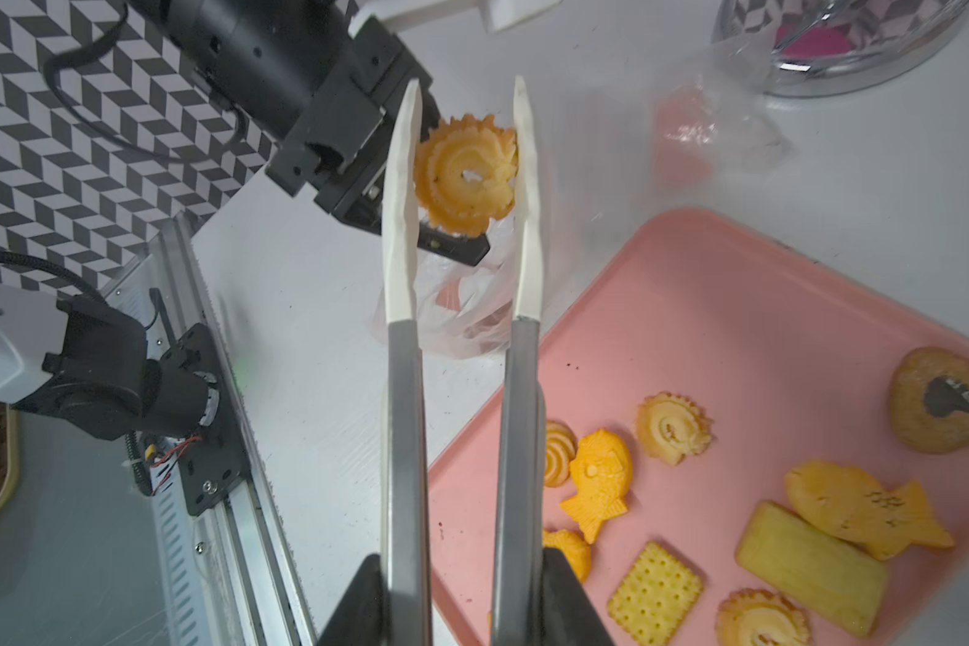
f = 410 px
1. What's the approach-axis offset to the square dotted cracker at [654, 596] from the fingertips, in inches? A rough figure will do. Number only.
3
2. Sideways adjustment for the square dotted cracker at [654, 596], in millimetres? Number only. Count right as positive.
120
